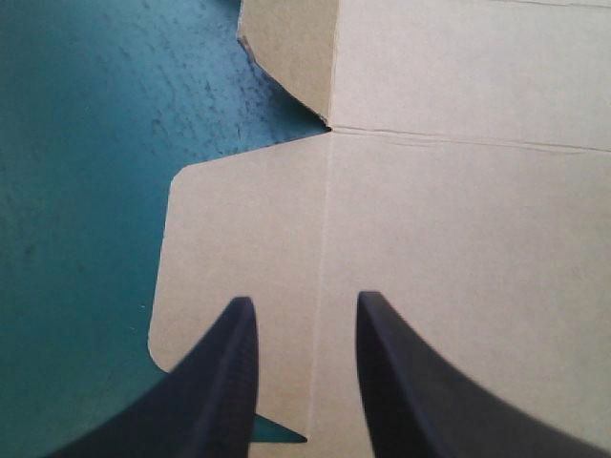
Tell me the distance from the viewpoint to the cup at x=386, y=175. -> I don't see any cup in this image.
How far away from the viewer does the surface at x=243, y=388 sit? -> Estimated at 9.6 cm.
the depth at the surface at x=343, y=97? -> 30.6 cm.
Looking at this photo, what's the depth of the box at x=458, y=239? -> I'd say 28.9 cm.
